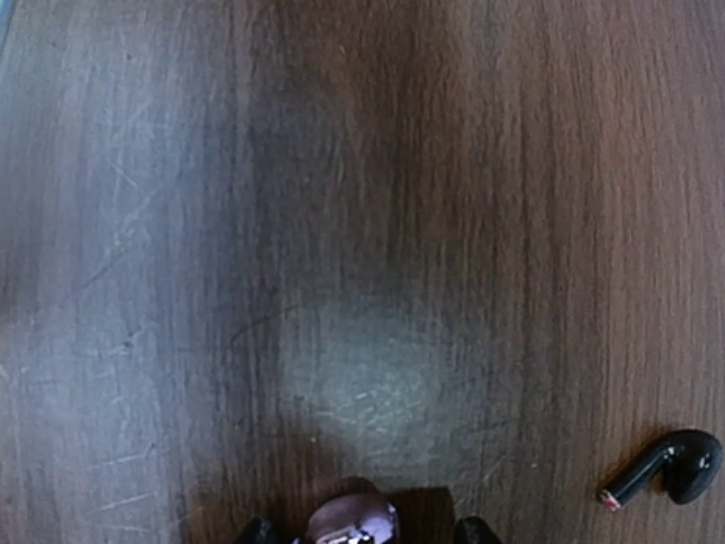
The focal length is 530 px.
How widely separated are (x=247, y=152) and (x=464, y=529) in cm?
8.3

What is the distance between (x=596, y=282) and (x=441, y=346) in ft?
0.130

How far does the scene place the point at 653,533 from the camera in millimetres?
110

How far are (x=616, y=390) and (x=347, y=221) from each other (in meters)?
0.072

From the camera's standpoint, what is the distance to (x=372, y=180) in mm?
105

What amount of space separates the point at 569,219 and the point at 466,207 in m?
0.025

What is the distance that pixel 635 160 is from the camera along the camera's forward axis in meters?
0.117

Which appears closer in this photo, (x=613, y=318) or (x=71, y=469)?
(x=71, y=469)

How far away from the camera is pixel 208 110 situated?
0.330ft

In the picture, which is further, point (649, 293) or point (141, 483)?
point (649, 293)

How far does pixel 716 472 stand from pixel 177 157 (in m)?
0.144

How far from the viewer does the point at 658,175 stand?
0.117 m

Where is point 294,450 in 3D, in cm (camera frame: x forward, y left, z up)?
(9.8, 1.3, -3.4)

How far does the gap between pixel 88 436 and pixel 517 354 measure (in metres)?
0.089

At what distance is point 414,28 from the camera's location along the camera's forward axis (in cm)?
11.0

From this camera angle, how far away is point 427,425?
10.3 cm

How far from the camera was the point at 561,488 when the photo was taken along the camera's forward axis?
10.6cm

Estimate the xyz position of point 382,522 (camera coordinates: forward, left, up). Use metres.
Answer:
(0.091, -0.004, -0.047)

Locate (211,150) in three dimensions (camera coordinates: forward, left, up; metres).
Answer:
(0.100, 0.030, 0.024)

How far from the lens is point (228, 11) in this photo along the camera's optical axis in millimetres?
103
